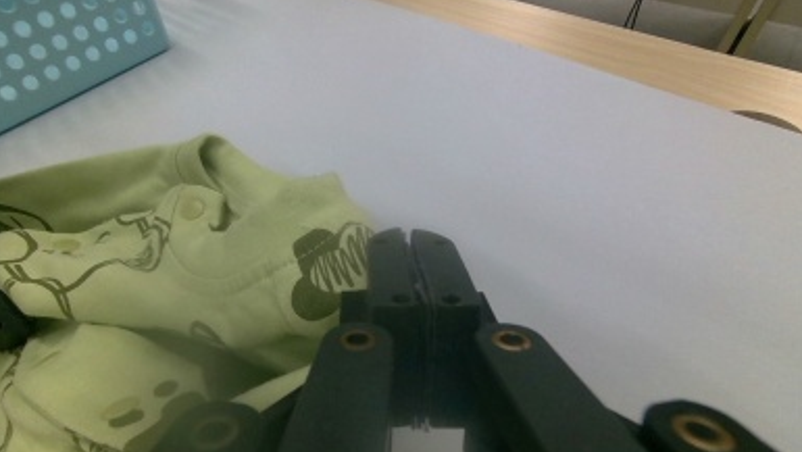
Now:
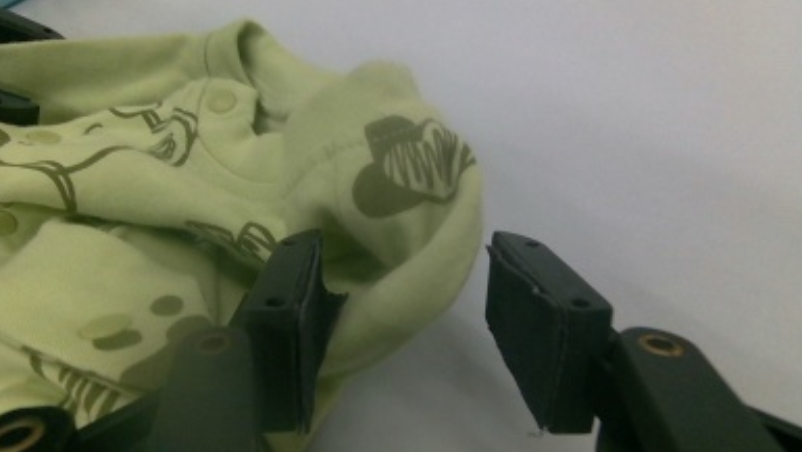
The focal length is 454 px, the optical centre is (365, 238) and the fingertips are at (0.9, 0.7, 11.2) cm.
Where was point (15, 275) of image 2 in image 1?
[61, 372]
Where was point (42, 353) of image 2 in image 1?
[76, 432]
